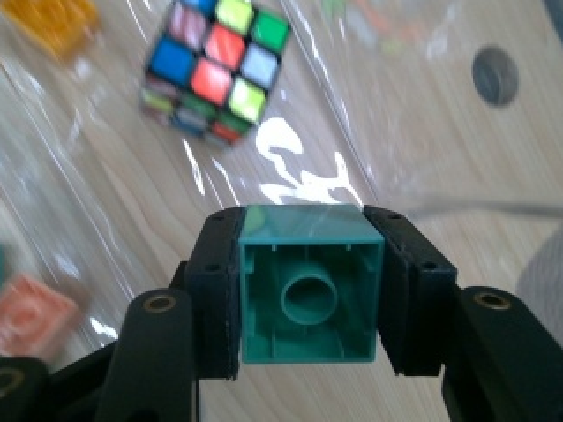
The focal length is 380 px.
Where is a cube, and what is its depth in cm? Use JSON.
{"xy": [216, 59], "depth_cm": 17.2}
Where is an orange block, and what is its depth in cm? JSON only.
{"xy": [20, 327], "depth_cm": 17.3}
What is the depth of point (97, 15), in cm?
21.1
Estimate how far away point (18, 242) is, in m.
0.193
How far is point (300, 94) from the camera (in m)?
0.247
